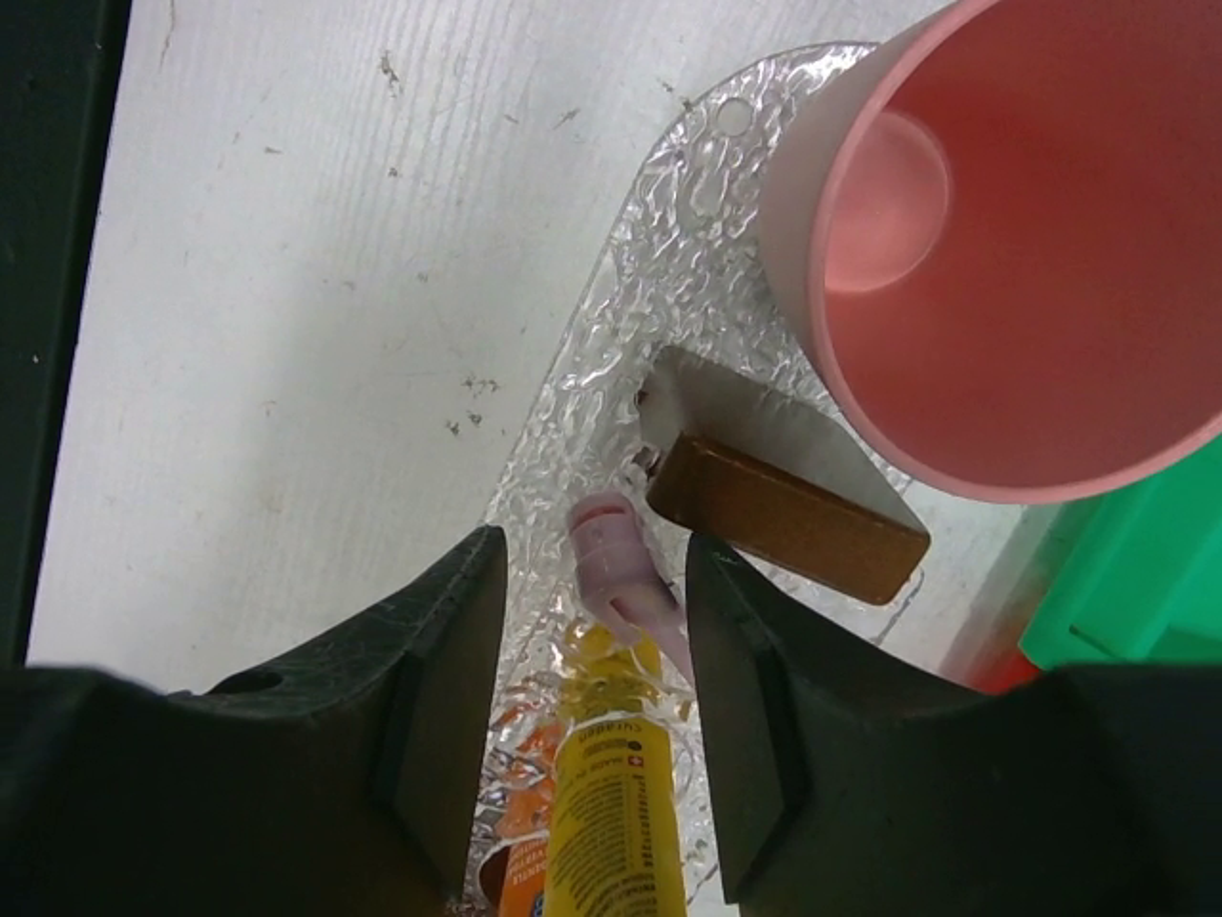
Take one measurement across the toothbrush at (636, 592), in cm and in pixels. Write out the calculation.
Physical size ~ 1.6 cm
Opposite edges: (592, 614), (664, 579)
Apparent size = sqrt((664 - 592)**2 + (614 - 579)**2) = 80 px
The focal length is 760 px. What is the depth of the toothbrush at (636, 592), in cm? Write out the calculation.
Distance from the camera = focal length * physical size / apparent size = 760 * 1.6 / 80 = 15.2 cm
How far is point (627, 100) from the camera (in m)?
0.199
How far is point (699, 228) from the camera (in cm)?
20.9
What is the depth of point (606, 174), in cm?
20.6
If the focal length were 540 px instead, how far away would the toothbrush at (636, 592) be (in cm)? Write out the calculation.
Distance from the camera = focal length * physical size / apparent size = 540 * 1.6 / 80 = 10.8 cm
